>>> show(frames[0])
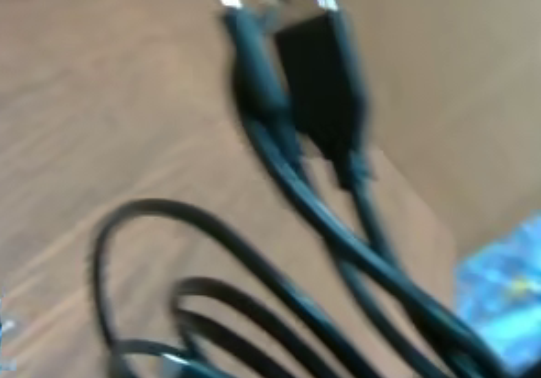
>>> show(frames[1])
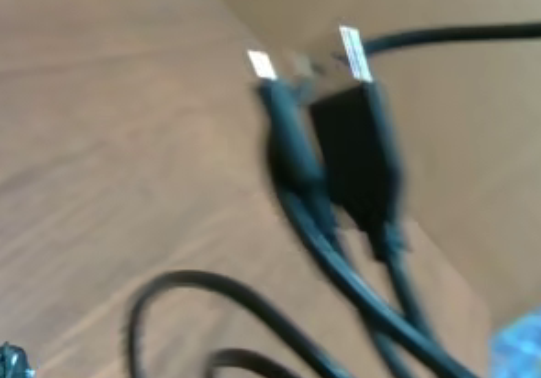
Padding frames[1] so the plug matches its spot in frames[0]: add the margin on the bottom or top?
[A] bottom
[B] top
A
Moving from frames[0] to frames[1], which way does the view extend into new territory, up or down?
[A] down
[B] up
B
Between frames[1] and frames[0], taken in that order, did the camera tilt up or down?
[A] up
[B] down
B
